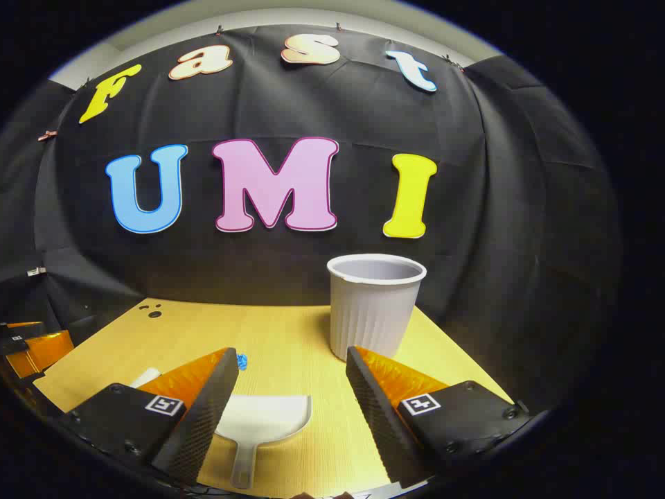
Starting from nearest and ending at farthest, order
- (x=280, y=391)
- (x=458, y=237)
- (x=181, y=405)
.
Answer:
(x=181, y=405)
(x=280, y=391)
(x=458, y=237)

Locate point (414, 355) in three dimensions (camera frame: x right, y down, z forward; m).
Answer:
(0.247, 0.331, 0.531)

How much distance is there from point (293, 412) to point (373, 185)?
2.535 ft

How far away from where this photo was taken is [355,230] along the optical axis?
2.546 ft

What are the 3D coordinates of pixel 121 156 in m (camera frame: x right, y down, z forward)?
(-0.750, -0.413, 0.462)

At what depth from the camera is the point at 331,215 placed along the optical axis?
2.443ft

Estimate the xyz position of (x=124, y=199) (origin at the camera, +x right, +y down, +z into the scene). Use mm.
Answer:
(-733, -218, 513)

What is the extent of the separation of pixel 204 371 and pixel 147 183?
78.9cm

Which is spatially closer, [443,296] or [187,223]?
[187,223]

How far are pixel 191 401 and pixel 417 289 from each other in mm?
487

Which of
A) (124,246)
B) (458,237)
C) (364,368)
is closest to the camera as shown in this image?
(364,368)

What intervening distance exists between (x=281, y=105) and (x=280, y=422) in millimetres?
975

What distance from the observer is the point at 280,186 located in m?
0.676

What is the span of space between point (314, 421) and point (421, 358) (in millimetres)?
350

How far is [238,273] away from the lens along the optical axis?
2.382ft

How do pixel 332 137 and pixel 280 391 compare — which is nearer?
pixel 280 391

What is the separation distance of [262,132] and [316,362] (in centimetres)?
79.7

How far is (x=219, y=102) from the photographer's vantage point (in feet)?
1.723

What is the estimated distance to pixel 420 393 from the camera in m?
0.081

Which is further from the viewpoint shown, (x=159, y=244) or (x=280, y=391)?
(x=159, y=244)

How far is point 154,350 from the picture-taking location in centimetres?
41.0

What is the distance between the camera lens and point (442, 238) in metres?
0.855

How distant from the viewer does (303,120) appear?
0.625 metres
